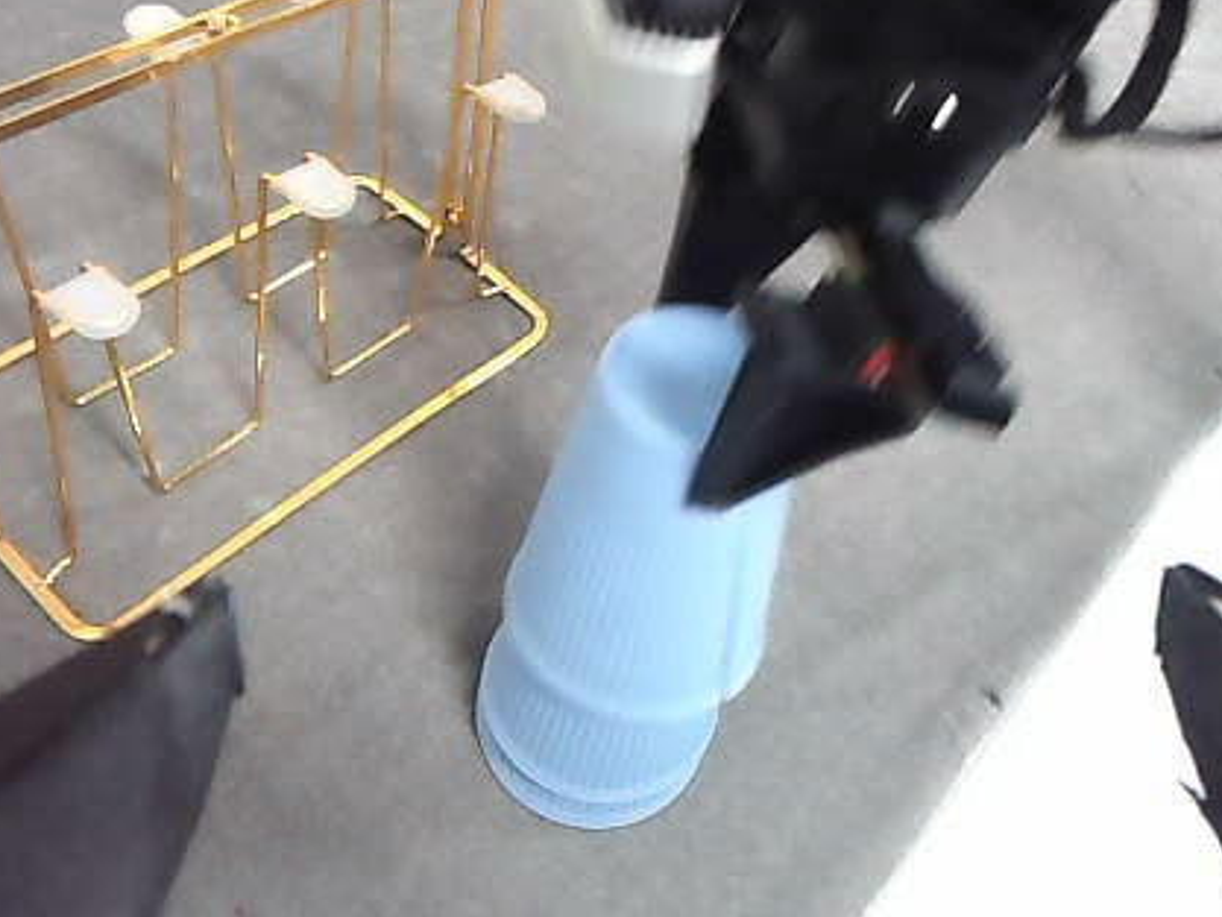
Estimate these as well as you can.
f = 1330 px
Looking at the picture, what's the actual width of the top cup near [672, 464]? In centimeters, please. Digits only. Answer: 7.8
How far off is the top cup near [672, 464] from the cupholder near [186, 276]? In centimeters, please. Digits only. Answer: 32.9
